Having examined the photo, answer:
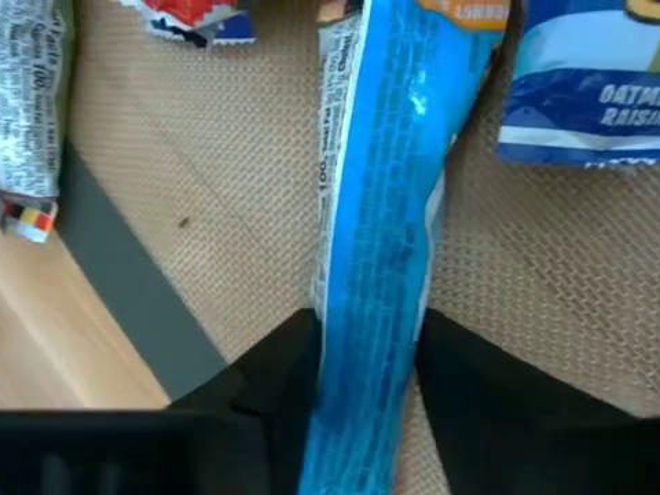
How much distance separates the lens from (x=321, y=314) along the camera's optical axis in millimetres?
97

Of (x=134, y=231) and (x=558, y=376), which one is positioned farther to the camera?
(x=134, y=231)

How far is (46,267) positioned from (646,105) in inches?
6.83

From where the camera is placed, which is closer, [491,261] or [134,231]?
[491,261]

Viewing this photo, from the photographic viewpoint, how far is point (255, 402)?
0.06 metres

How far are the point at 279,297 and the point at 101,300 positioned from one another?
0.210 ft

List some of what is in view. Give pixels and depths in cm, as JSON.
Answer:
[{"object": "single grey-wrapped bar", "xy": [21, 102], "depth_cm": 12.8}]

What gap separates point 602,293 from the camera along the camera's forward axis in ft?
0.33

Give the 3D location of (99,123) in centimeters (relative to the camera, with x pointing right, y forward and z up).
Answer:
(-7.3, 14.0, 3.9)

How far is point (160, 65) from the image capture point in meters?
0.13

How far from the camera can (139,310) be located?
14.1cm

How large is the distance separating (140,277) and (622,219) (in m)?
0.13

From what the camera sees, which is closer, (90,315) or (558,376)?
(558,376)

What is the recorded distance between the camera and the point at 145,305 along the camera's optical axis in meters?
0.14

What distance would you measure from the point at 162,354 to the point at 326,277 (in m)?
0.07

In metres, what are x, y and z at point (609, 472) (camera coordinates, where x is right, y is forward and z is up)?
(0.028, 0.043, -0.022)

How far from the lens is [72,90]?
0.14 metres

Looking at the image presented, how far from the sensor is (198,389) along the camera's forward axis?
6.6cm
